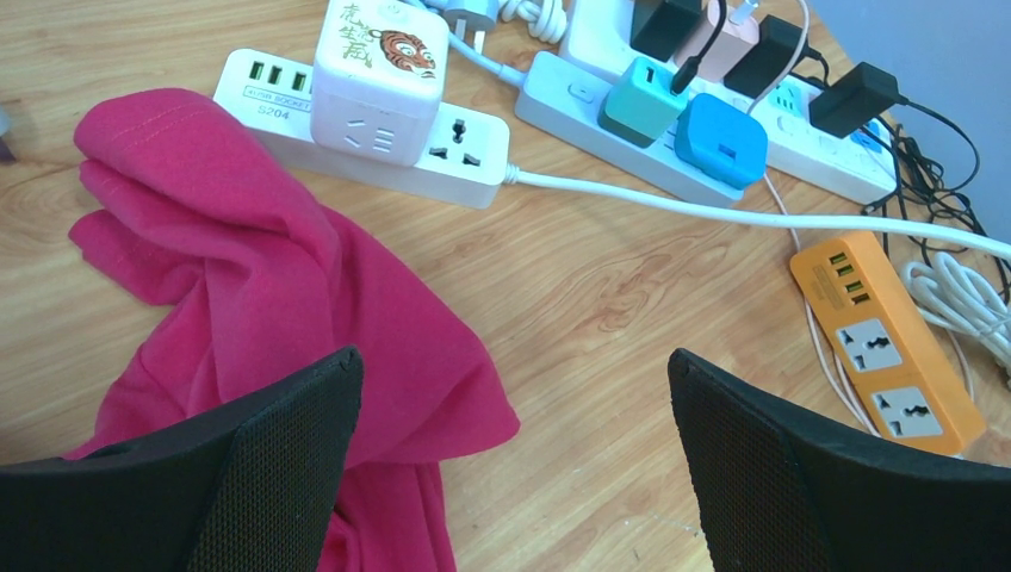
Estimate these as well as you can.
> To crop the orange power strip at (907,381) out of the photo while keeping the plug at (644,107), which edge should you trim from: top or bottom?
bottom
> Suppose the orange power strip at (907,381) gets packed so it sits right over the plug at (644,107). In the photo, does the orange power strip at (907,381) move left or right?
left
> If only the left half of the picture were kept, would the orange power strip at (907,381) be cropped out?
yes
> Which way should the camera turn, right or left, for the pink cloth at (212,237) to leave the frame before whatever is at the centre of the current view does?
right
